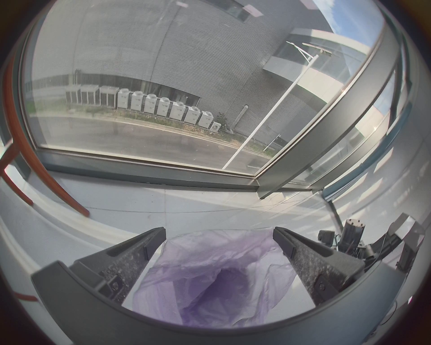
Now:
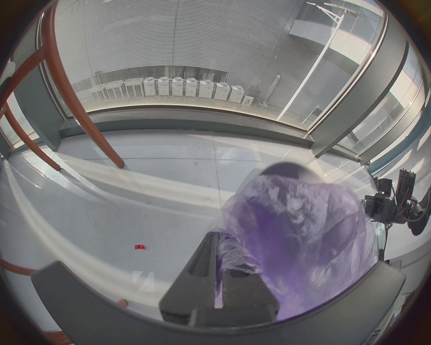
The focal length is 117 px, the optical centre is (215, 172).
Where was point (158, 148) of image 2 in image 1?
[118, 200]
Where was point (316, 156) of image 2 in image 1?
[261, 198]
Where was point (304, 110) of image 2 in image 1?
[250, 162]
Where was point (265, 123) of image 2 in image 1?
[213, 175]
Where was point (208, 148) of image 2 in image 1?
[159, 202]
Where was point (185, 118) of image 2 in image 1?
[141, 173]
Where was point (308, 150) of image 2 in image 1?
[253, 193]
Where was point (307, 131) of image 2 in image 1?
[254, 176]
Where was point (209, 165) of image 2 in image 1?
[159, 218]
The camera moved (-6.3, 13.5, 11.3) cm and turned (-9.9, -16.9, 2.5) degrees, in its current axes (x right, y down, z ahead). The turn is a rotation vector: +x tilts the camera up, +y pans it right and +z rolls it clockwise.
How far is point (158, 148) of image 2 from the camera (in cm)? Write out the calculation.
Same point in image 1: (118, 200)
Lens distortion: too large to triangulate
Depth by eye ≈ 37.7 cm
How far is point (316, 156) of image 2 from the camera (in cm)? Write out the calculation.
Same point in image 1: (261, 198)
Lens distortion: too large to triangulate
Depth by eye ≈ 58.4 cm
